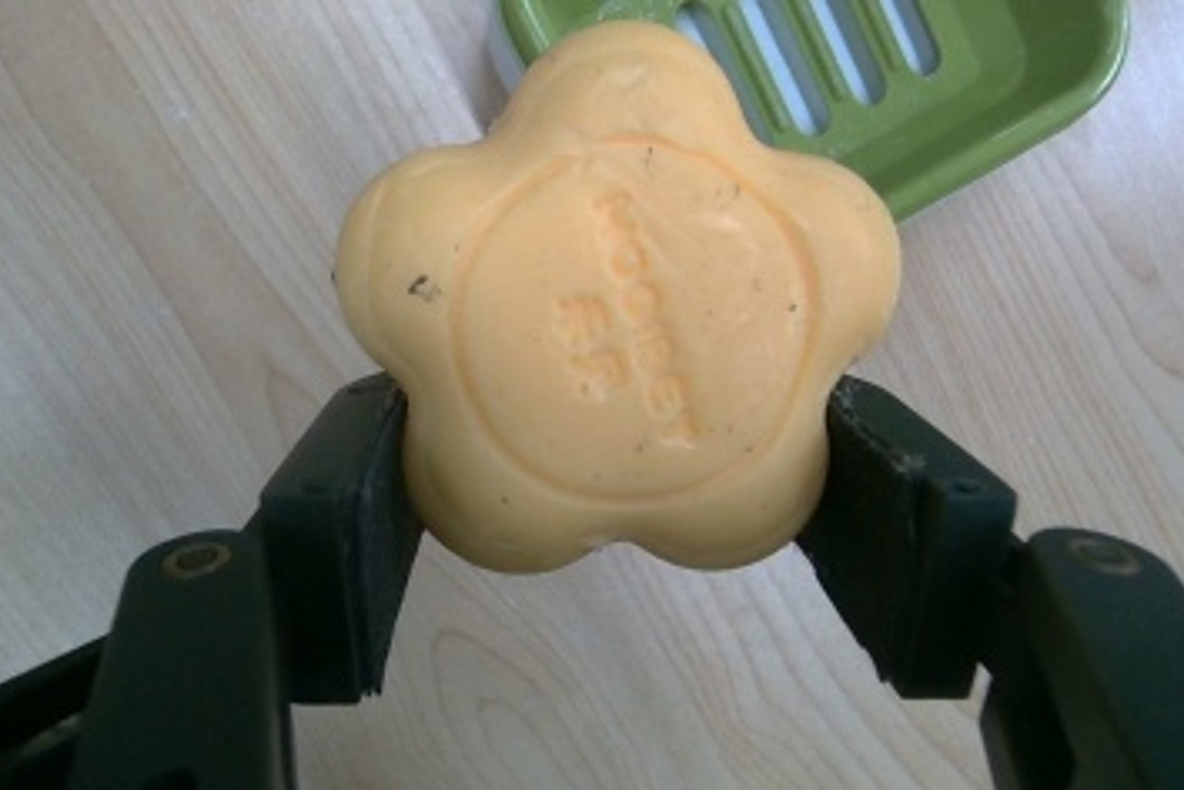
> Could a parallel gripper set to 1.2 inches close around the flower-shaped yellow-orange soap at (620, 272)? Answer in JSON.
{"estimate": false}
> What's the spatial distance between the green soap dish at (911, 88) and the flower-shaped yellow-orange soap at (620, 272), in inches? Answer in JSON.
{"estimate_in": 6.0}
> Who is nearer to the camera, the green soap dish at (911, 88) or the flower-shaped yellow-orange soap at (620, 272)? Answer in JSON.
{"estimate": "flower-shaped yellow-orange soap"}
